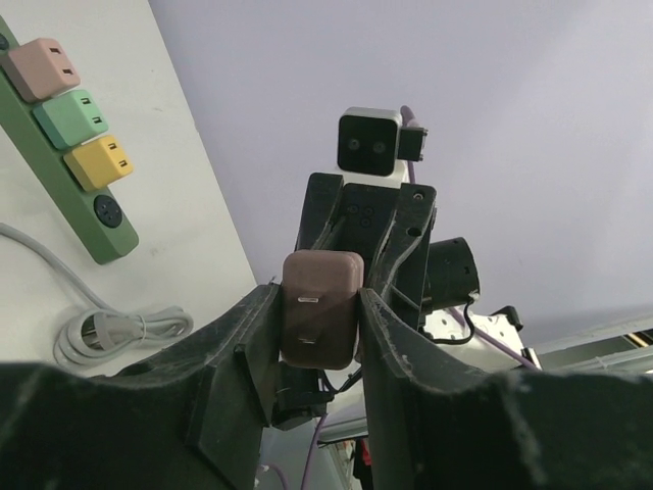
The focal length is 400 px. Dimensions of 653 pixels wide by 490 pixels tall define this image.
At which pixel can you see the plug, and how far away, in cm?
[318, 322], 13.2 cm

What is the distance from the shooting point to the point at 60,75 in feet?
1.11

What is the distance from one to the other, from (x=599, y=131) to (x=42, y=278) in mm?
909

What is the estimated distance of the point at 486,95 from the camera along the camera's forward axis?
750mm

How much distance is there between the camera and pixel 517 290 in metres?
0.86

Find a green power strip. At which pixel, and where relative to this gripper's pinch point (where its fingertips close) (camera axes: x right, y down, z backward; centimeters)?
[73,200], offset (-24.5, -6.3, -23.4)

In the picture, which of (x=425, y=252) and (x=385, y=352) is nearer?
(x=385, y=352)

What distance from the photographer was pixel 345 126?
0.889 ft

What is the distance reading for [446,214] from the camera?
824 mm

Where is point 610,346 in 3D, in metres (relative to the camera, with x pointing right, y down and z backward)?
(0.624, 0.218, -0.881)

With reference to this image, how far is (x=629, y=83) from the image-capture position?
0.73 metres

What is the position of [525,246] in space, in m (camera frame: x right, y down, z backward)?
(0.409, -0.005, -0.833)

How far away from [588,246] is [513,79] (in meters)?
0.38

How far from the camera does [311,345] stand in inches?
5.22

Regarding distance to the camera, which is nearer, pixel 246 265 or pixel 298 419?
pixel 298 419

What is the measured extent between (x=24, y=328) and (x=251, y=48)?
2.059ft

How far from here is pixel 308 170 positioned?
0.79 metres

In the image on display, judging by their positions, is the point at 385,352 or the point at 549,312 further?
the point at 549,312

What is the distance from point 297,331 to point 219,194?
67.2cm
